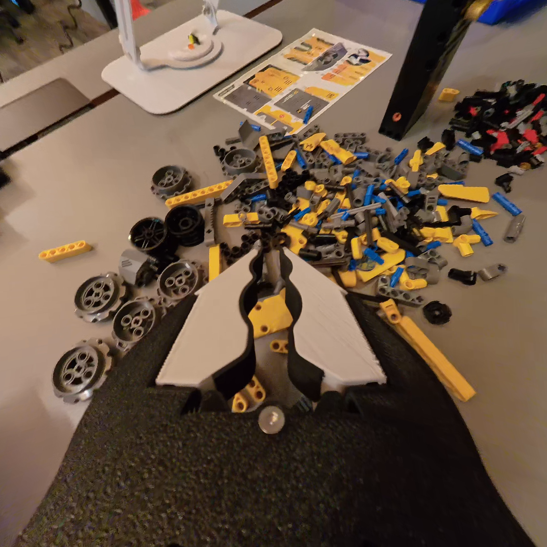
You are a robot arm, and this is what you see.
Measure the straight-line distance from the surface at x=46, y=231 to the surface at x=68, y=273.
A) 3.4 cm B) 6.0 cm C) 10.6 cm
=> B)
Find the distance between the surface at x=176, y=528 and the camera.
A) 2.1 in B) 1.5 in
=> B)
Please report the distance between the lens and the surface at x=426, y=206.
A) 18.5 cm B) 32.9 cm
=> A)
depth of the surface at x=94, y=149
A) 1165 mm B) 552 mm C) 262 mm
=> C)
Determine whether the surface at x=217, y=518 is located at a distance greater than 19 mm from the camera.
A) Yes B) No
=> A)
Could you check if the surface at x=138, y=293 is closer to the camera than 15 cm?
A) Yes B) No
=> B)
